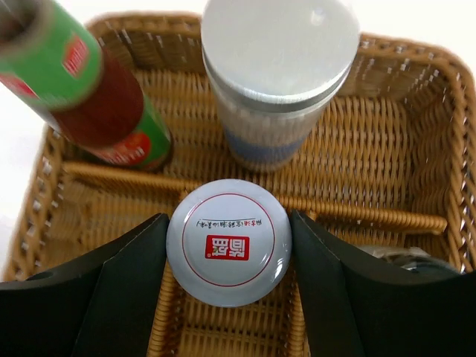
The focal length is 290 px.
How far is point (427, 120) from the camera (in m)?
0.22
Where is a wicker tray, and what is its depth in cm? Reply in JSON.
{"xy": [382, 171], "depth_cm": 24.1}
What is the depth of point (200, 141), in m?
0.25
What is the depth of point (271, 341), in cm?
22.0
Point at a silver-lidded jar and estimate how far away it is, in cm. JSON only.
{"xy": [278, 56], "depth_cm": 10.2}
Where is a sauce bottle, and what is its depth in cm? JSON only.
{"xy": [55, 66], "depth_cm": 10.9}
